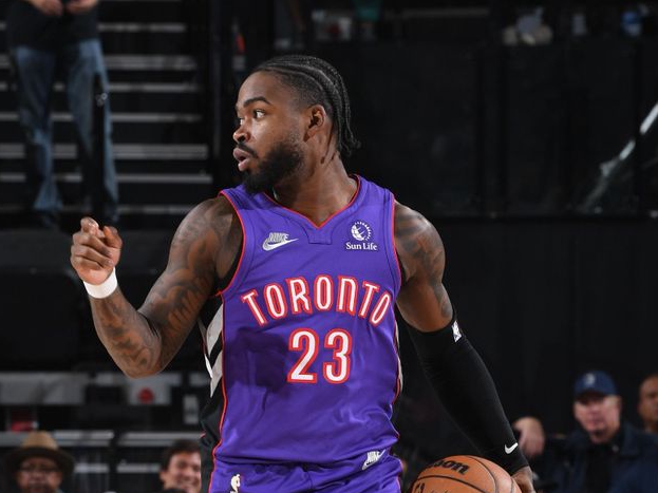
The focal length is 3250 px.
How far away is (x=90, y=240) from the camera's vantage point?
8089 millimetres

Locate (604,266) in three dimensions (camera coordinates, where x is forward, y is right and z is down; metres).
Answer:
(22.68, 1.92, 0.14)

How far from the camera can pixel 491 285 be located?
894 inches

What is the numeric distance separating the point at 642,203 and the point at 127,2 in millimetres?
5584

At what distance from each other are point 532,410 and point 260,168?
13.8 metres

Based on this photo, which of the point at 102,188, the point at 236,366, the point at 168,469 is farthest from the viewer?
the point at 102,188

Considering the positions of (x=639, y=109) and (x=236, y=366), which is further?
(x=639, y=109)

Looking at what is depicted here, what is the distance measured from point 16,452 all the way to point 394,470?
9538 millimetres

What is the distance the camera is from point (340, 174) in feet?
30.8

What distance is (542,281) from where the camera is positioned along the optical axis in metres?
22.7

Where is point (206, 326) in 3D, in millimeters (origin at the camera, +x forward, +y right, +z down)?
(9045, -341, 224)

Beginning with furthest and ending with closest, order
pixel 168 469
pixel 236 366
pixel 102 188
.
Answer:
pixel 102 188 → pixel 168 469 → pixel 236 366

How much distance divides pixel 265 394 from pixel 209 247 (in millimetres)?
438

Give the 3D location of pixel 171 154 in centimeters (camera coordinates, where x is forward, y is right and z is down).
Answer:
(2525, -122, -72)

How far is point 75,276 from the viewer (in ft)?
70.2

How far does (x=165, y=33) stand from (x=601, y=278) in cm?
538

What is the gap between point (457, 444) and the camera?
72.8ft

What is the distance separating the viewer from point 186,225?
29.2ft

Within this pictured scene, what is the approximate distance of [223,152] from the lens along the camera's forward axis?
895 inches

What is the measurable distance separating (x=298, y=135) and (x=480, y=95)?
1405 cm

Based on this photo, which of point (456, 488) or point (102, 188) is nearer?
point (456, 488)

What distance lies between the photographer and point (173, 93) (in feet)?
84.7

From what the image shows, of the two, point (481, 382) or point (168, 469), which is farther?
point (168, 469)
